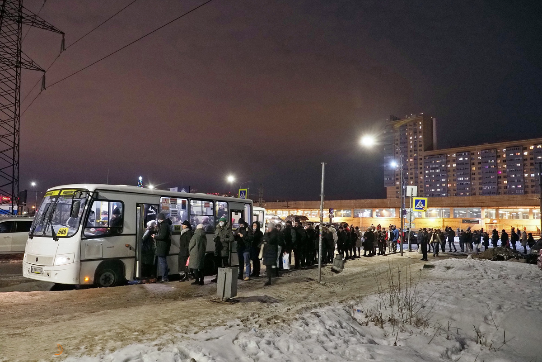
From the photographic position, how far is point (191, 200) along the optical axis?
1220cm

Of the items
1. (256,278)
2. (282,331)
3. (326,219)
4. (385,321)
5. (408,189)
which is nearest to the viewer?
(282,331)

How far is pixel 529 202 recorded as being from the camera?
39344 mm

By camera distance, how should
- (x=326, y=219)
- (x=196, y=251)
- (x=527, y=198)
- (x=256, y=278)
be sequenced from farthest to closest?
(x=326, y=219) > (x=527, y=198) > (x=256, y=278) > (x=196, y=251)

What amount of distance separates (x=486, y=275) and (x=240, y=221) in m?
8.29

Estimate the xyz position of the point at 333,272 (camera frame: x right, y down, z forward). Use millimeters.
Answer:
(2293, 3353, 13570)

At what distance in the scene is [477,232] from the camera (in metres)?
25.9

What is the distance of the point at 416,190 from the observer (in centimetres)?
2192

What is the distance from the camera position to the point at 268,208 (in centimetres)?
6488

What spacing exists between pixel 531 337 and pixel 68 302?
9.15 metres

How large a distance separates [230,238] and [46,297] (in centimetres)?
466

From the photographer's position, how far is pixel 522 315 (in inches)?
300

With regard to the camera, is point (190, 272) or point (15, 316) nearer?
point (15, 316)

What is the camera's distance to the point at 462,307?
27.1 feet

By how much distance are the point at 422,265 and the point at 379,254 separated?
6523mm

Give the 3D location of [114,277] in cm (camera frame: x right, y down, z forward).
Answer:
(-406, 249, 959)

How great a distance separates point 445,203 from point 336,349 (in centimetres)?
4391

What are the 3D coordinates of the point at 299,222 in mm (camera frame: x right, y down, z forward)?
(1134, 1679, 14875)

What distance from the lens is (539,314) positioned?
779 centimetres

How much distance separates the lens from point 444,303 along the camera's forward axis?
8.68 meters

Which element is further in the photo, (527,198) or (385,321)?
(527,198)

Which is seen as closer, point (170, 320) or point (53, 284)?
point (170, 320)

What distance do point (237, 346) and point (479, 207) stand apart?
44408 mm
